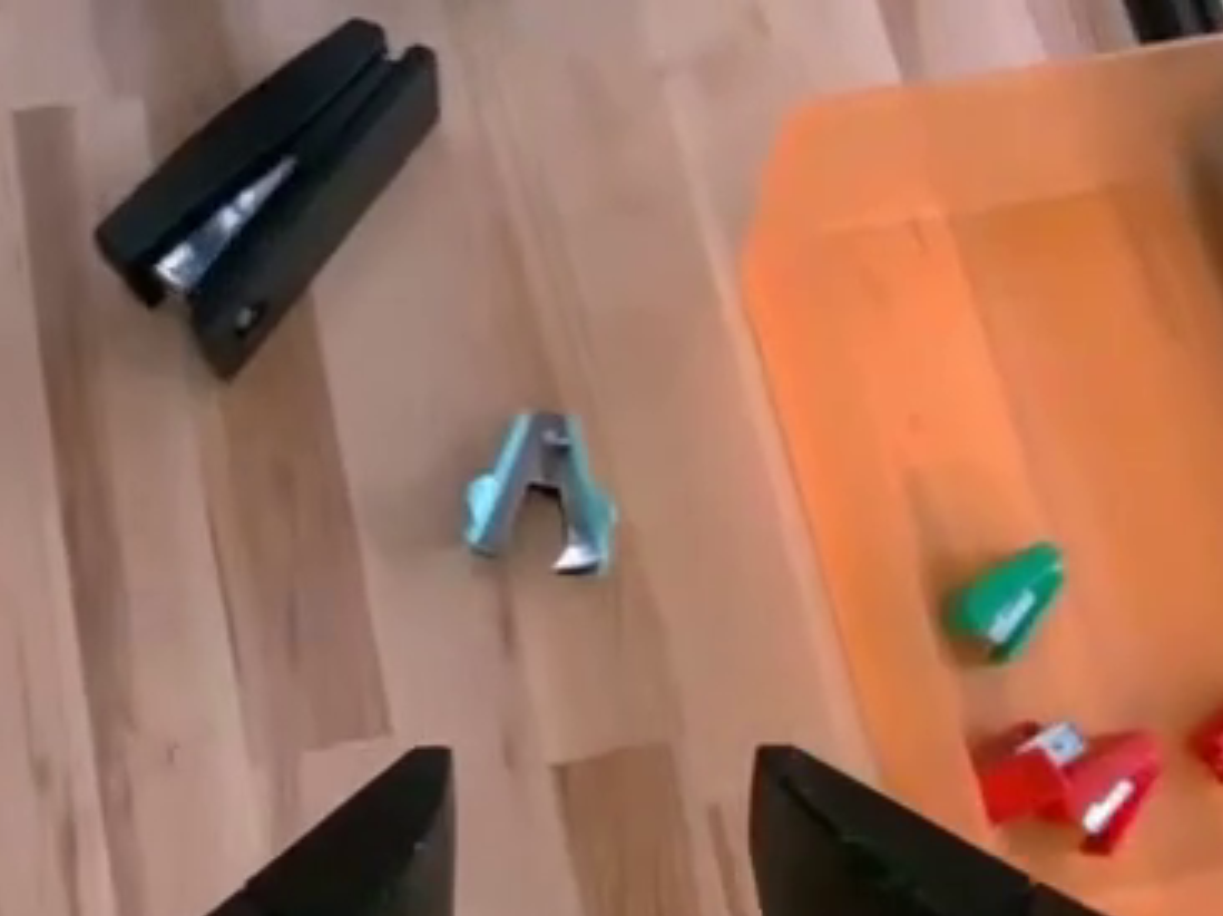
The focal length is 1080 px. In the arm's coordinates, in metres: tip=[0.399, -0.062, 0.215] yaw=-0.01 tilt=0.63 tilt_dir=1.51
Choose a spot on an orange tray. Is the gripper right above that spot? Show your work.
Orange tray: pixel (1164, 436)
Where the gripper would land: (523, 865)
Gap right in the picture ~ 0.219 m
Gap up in the picture ~ 0.143 m
Picture right, in the arm's axes = (cos(yaw), sin(yaw)) = (cos(-0.01), sin(-0.01)) = (1.000, -0.010)
Picture up, in the arm's axes = (-sin(yaw), cos(yaw)) = (0.010, 1.000)
Move = gap right * picture right + gap up * picture up = 0.219 * (1.000, -0.010) + 0.143 * (0.010, 1.000) = (0.220, 0.141) m
New position = tip + move = (0.399, -0.062) + (0.220, 0.141) = (0.619, 0.079) m
Length of the move = sqrt(0.220**2 + 0.141**2) = 0.261 m
Lined up (within 0.02 m)? 0.261 >= 0.02, so no
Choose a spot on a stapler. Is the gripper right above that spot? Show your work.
Stapler: pixel (272, 192)
Where the gripper would land: (523, 865)
Gap right in the picture ~ -0.080 m
Gap up in the picture ~ 0.200 m
Picture right, in the arm's axes = (cos(yaw), sin(yaw)) = (cos(-0.01), sin(-0.01)) = (1.000, -0.010)
Picture up, in the arm's axes = (-sin(yaw), cos(yaw)) = (0.010, 1.000)
Move = gap right * picture right + gap up * picture up = -0.080 * (1.000, -0.010) + 0.200 * (0.010, 1.000) = (-0.078, 0.201) m
New position = tip + move = (0.399, -0.062) + (-0.078, 0.201) = (0.321, 0.139) m
Length of the move = sqrt((-0.078)**2 + 0.201**2) = 0.216 m
Lined up (within 0.02 m)? 0.216 >= 0.02, so no
